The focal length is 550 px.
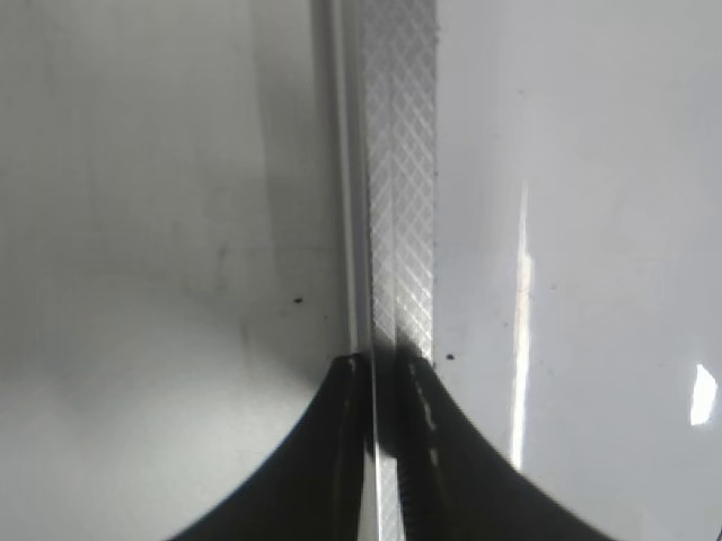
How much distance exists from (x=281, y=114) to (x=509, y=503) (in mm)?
76

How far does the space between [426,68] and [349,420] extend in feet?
0.214

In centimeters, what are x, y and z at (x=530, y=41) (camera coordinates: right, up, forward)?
(3.4, 4.2, 11.1)

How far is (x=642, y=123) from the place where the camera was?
12.5cm

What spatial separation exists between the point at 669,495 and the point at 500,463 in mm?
129

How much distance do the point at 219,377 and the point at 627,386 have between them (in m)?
0.107

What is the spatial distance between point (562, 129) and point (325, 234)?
0.183ft

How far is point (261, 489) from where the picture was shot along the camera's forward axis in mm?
71

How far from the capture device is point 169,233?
4.19 inches

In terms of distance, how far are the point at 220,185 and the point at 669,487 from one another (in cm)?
16.1

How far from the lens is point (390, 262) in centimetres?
11.2

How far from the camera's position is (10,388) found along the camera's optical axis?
0.108m

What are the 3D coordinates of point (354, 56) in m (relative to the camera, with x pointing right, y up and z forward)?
(-0.001, 0.036, 0.102)

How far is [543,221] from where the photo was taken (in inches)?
4.97

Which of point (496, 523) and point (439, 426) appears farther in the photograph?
point (439, 426)

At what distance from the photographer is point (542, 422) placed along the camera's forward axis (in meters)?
0.146

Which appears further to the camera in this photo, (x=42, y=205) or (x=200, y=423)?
(x=200, y=423)

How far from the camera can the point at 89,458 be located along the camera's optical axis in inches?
4.58

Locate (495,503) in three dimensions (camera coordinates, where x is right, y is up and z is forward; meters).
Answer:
(0.016, -0.031, 0.068)

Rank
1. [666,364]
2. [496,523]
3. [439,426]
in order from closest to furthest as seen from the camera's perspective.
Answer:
1. [496,523]
2. [439,426]
3. [666,364]

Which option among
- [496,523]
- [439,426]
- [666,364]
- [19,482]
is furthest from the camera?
[666,364]

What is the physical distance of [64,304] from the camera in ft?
0.349
